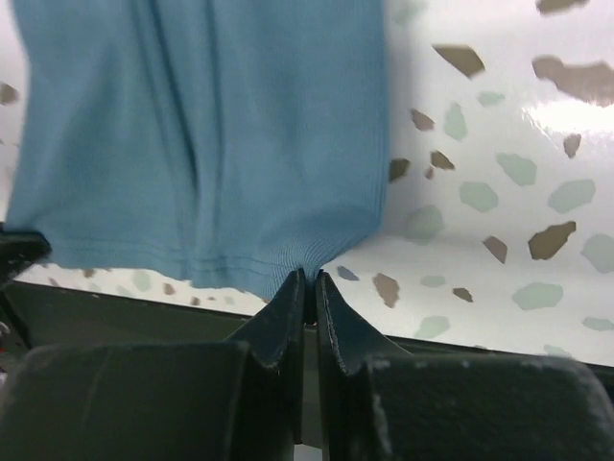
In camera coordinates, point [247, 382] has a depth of 4 centimeters.
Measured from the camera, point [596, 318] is 16 centimeters away.
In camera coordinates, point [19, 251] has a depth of 18 centimeters.
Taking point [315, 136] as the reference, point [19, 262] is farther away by 3 centimeters.
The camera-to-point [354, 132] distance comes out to 14 centimeters.
